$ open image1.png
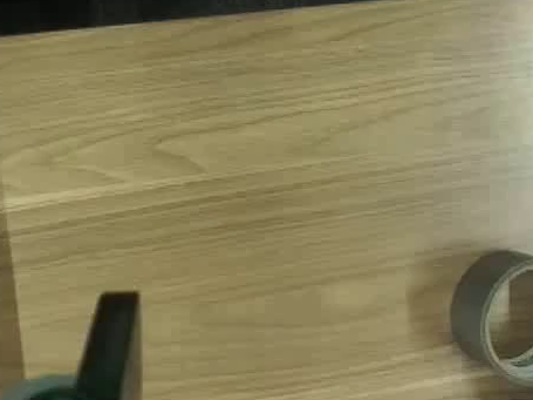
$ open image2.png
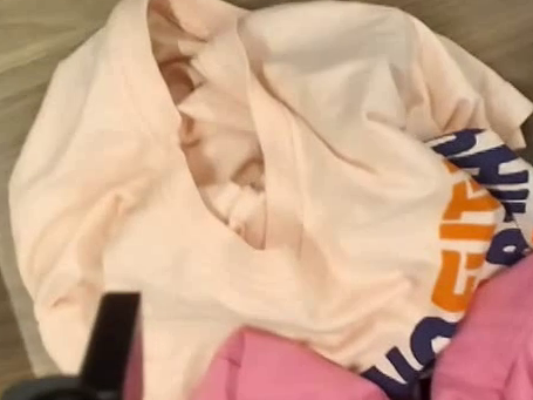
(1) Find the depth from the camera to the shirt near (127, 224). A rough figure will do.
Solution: 402 mm
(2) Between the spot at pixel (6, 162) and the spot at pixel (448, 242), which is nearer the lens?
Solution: the spot at pixel (448, 242)
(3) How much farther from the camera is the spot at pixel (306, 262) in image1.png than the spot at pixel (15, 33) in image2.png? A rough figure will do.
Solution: 186 mm
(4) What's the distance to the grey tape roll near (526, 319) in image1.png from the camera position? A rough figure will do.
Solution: 654 mm
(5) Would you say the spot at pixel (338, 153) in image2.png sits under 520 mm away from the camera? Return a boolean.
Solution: true
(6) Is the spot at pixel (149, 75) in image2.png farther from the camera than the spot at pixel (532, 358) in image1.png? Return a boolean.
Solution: false
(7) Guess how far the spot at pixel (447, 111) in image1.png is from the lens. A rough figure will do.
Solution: 628 mm
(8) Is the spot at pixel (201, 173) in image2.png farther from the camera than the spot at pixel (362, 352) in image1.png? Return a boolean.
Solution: false
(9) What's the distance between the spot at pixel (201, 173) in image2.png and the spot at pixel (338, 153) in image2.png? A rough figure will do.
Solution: 67 mm
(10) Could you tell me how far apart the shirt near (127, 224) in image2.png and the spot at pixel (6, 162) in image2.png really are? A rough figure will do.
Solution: 84 mm
